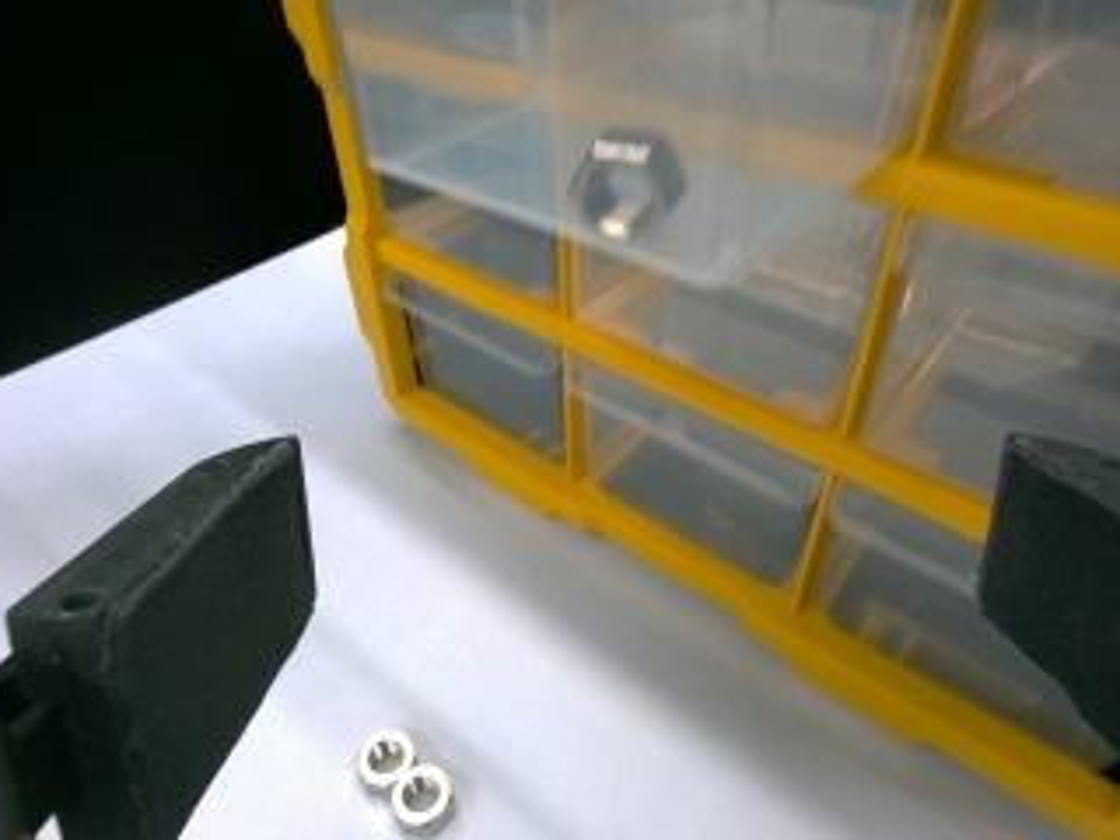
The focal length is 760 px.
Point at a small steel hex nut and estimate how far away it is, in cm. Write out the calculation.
Position in the image: (624, 152)
Endpoints: (589, 145), (659, 214)
Span in pixels = √((659 − 589)² + (214 − 145)²) = 98 px
Actual span ≈ 2.0 cm
Depth = focal length × actual span / span in pixels = 760 × 2.0 / 98 = 15.5 cm
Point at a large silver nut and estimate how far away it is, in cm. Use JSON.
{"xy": [425, 799], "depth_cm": 28.5}
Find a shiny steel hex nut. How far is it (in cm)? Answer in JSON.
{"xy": [386, 754], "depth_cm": 29.6}
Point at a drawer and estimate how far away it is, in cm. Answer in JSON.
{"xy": [1048, 348], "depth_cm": 19.4}
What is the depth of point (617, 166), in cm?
14.9
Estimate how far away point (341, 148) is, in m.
0.349
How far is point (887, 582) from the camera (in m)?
0.275
